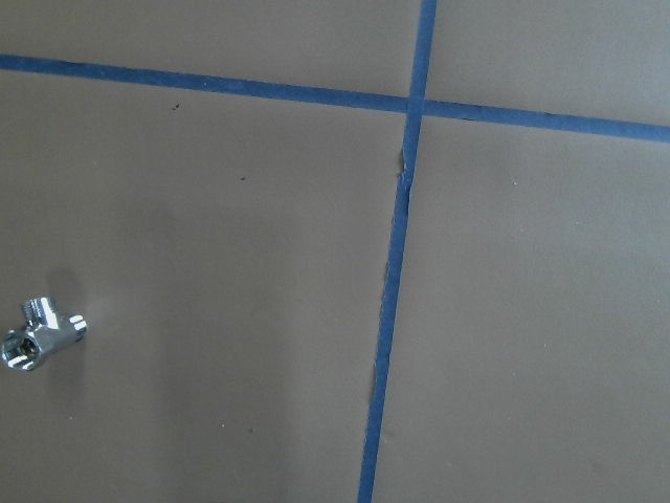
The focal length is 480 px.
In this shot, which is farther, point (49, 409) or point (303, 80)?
point (49, 409)

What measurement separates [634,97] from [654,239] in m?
0.095

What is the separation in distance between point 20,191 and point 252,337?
0.190 meters

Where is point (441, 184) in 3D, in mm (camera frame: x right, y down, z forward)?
(71, -44, 326)

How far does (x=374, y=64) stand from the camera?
320 mm

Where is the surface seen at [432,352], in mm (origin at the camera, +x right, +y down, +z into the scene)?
(67, 71, 337)

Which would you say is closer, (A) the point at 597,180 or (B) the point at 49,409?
(A) the point at 597,180

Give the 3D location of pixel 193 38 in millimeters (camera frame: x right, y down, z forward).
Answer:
(-95, -141, 322)

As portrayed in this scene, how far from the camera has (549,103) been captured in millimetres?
320

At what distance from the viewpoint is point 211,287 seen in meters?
0.336

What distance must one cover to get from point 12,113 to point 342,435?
1.046ft

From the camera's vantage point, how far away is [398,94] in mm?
322

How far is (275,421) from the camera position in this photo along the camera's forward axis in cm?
34.4

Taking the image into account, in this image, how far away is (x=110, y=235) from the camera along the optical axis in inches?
13.17

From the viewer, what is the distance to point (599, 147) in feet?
1.055

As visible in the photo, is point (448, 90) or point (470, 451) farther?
point (470, 451)

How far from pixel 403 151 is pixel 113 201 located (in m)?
0.201

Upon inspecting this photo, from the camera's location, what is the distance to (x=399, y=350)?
337 millimetres

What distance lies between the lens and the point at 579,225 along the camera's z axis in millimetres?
327

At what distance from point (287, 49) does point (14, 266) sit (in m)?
0.242

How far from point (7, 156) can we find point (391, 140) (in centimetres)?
26.3
